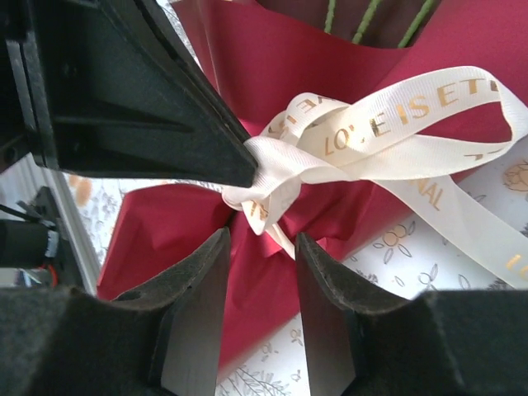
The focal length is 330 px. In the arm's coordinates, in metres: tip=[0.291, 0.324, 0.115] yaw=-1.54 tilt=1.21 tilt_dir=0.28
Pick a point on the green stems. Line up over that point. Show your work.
Green stems: pixel (363, 21)
Going straight down, the gripper lands at: (340, 254)
Offset right in the picture ~ 0.035 m
Offset up in the picture ~ 0.171 m
Picture right, in the arm's axes = (cos(yaw), sin(yaw)) = (cos(-1.54), sin(-1.54)) = (0.031, -1.000)
Picture up, in the arm's axes = (-sin(yaw), cos(yaw)) = (1.000, 0.031)
Move = offset right * picture right + offset up * picture up = 0.035 * (0.031, -1.000) + 0.171 * (1.000, 0.031) = (0.172, -0.030) m
Goal = tip + move = (0.291, 0.324) + (0.172, -0.030) = (0.463, 0.294) m
Distance to move = sqrt(0.172**2 + (-0.030)**2) = 0.175 m
Lined up to begin with (within 0.02 m)? 0.175 >= 0.02, so no
